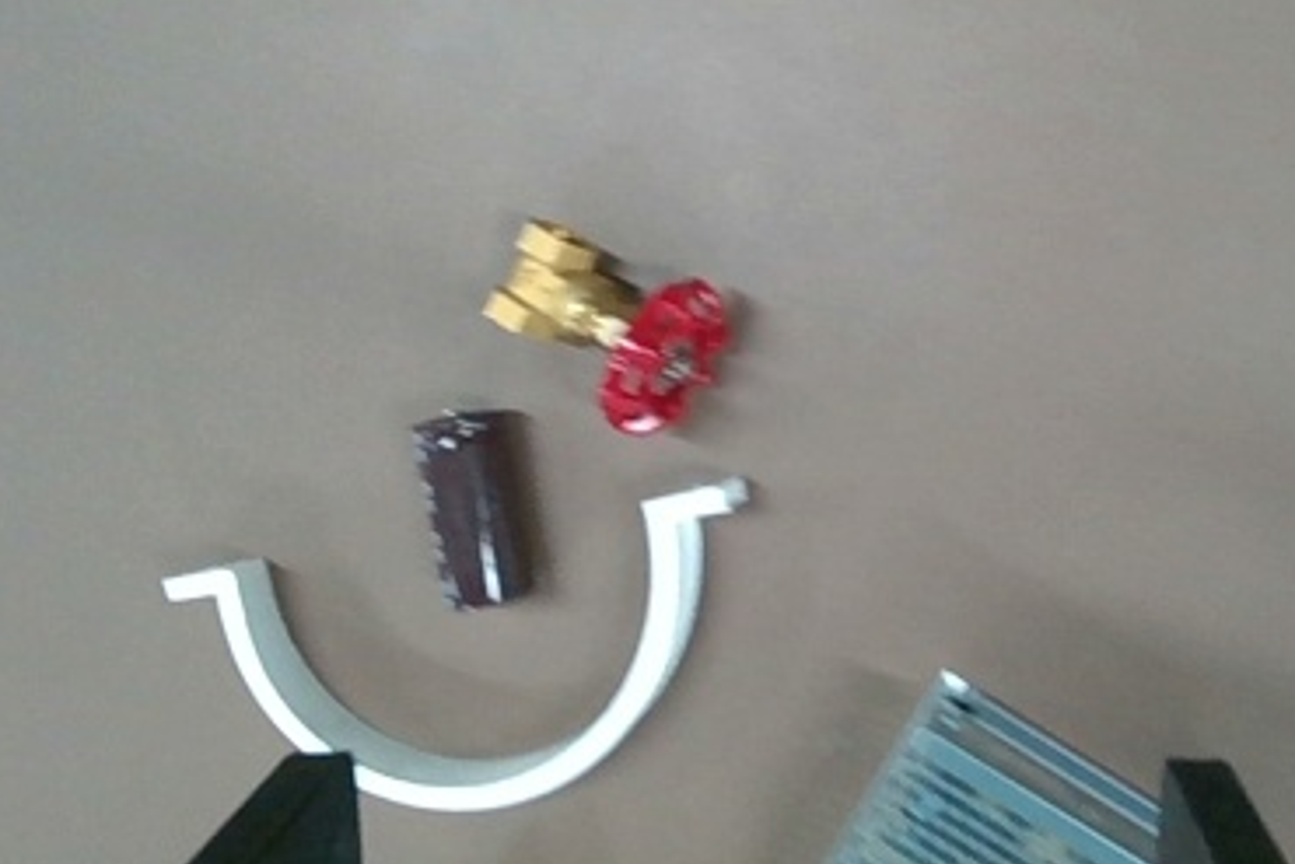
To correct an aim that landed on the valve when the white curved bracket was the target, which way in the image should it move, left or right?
left

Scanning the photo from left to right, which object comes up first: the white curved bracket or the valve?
the white curved bracket

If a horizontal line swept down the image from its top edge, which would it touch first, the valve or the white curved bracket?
the valve

